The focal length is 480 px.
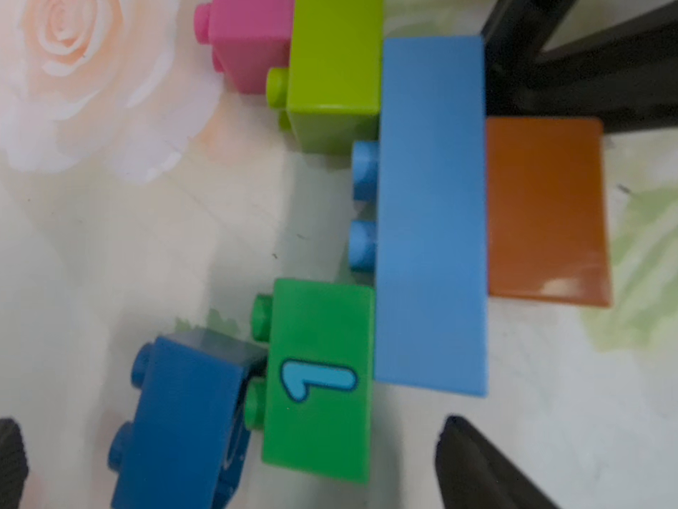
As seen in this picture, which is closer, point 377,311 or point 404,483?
point 377,311

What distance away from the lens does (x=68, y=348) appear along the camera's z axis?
0.130 meters

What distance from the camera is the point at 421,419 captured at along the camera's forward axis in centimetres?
12.6

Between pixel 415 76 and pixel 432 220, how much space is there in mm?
28

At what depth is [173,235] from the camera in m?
0.131

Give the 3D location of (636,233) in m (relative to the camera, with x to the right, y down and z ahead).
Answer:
(0.066, -0.006, 0.128)

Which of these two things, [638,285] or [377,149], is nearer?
[377,149]

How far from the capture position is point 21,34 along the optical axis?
138 mm

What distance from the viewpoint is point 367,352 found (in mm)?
97

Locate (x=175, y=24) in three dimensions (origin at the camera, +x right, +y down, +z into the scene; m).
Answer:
(-0.051, -0.067, 0.136)

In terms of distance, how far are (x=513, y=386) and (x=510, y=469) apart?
3.2 cm

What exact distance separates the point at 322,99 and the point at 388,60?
0.016 meters

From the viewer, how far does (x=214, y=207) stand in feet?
0.432

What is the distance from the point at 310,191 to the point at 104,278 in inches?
2.50

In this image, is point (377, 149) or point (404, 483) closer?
point (377, 149)

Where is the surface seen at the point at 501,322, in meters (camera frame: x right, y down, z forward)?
(0.036, 0.013, 0.127)

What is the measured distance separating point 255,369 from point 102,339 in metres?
0.052

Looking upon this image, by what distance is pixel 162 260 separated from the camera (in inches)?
5.15

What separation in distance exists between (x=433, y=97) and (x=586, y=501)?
0.087 m

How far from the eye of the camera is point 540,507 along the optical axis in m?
0.089

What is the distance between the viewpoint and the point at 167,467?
0.100 m
